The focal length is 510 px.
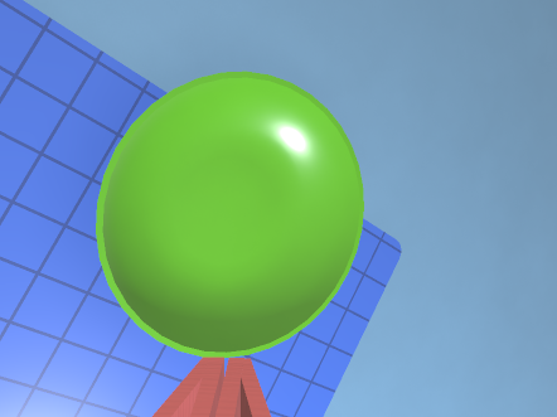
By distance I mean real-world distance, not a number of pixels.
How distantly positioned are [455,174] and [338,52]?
5.08 inches

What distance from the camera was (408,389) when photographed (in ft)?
1.23

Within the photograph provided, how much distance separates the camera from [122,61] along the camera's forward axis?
25.2 cm

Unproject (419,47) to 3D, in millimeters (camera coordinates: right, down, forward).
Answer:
(93, -107, 335)

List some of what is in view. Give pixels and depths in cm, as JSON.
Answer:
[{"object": "bowl", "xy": [229, 214], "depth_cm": 28.4}]

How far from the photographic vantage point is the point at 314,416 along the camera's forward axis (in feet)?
1.10

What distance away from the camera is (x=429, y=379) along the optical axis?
0.38 metres

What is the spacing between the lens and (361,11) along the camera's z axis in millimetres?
310

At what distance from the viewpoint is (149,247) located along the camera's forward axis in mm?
263

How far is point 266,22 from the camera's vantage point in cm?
28.3

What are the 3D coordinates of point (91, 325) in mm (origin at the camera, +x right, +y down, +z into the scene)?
(-95, 59, 262)

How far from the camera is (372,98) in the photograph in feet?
1.06

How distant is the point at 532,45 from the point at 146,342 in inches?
13.55
